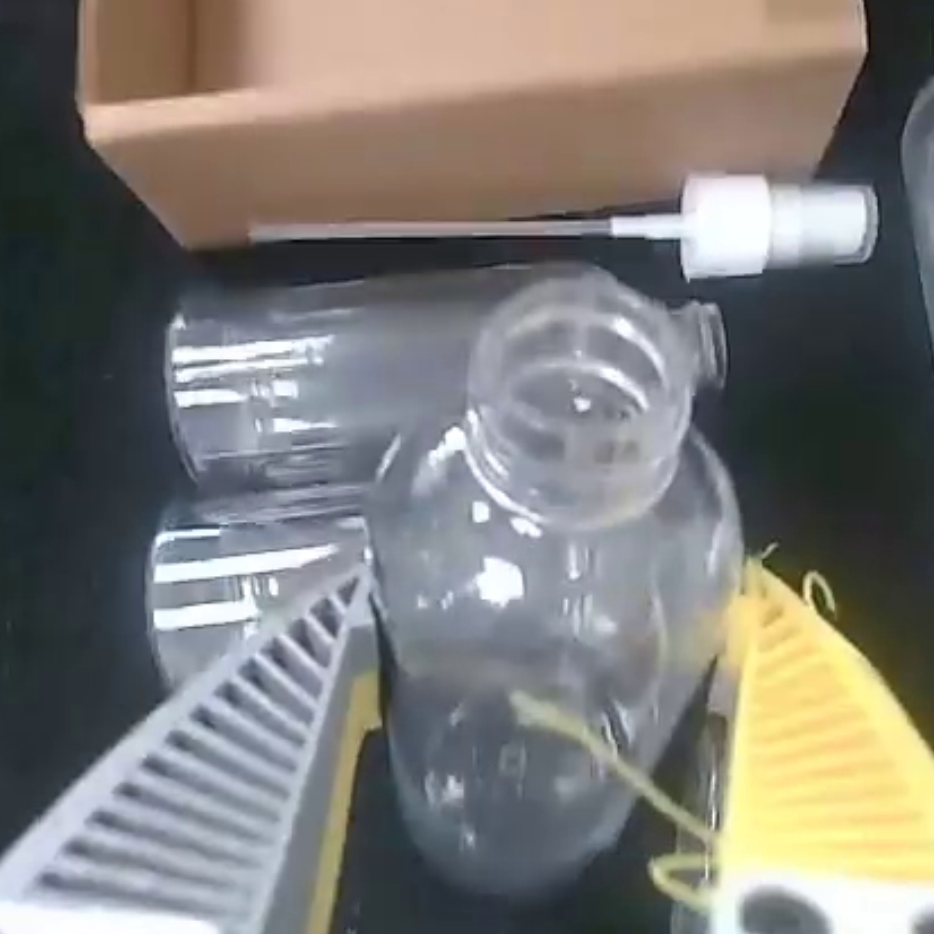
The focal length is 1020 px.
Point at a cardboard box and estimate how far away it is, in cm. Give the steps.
Pixel: (480, 134)
Opposite edges: (80, 76), (855, 76)
Span in the image = 855 - 80 = 775 px
Actual span ≈ 14.7 cm
Distance from the camera = focal length · actual span / span in the image = 1020 · 14.7 / 775 = 19.3 cm
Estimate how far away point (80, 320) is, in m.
0.258
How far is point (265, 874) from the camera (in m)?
0.083
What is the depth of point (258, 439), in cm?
20.3
